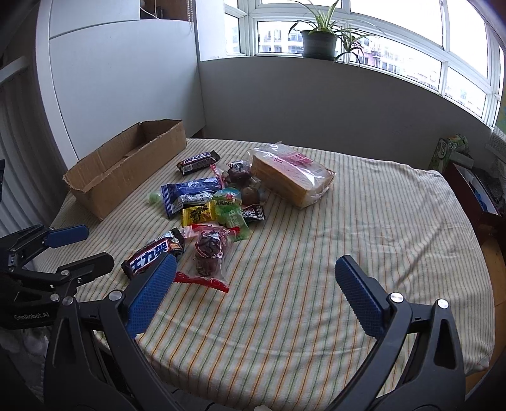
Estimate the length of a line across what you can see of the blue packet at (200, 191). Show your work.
True span ≈ 9.0 cm
Opposite edges: (163, 202), (222, 185)
Span in the image = √((222 - 163)² + (202 - 185)²) = 61 px
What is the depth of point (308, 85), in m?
0.62
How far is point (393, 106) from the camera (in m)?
0.55
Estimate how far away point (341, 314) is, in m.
0.14
